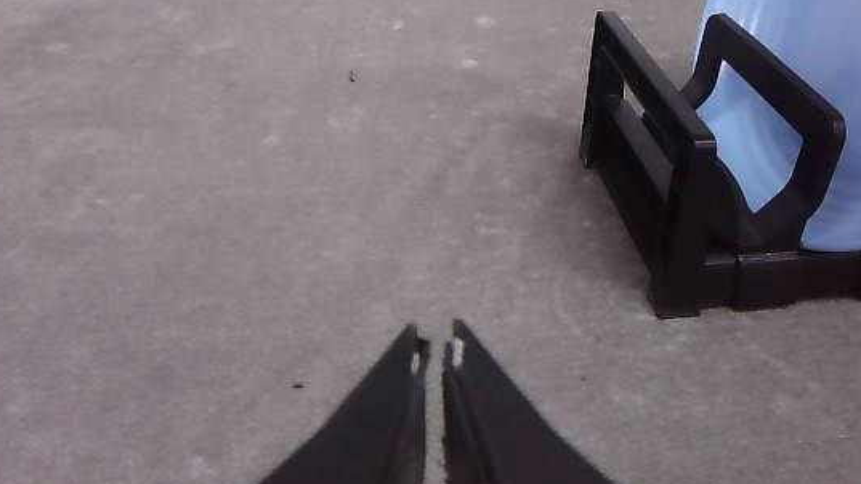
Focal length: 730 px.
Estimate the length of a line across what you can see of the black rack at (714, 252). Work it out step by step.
True size: about 12.1 cm
Edge pixels: (737, 24), (763, 307)
Apparent size = sqrt((763 - 737)^2 + (307 - 24)^2) = 284 px
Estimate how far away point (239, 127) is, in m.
0.415
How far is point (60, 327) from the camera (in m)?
0.287
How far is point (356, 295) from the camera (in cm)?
29.8
